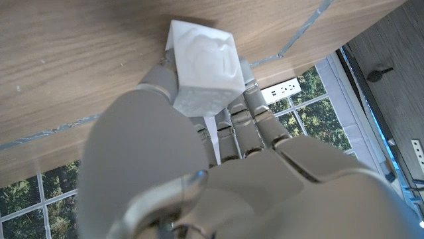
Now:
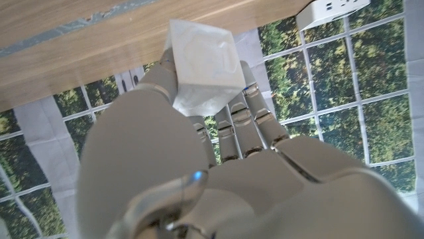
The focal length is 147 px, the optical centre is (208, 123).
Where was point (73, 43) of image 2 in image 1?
[34, 146]
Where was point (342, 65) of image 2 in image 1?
[297, 132]
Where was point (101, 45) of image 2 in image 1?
[67, 142]
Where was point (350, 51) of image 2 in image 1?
[300, 121]
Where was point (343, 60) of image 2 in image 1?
[296, 128]
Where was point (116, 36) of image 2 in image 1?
[85, 134]
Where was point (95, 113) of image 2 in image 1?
[49, 206]
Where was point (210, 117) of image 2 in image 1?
hidden
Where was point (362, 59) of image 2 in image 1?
[310, 127]
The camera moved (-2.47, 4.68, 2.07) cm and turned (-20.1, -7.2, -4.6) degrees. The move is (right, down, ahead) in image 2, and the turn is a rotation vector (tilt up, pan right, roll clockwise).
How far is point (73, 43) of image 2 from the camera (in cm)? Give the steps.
In image 1: (34, 146)
Lens distortion: small, but non-square pixels can throw off triangulation
Estimated depth ≈ 25.1 cm
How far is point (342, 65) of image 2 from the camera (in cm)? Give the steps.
In image 1: (297, 132)
Lens distortion: small, but non-square pixels can throw off triangulation
Estimated depth ≈ 46.1 cm
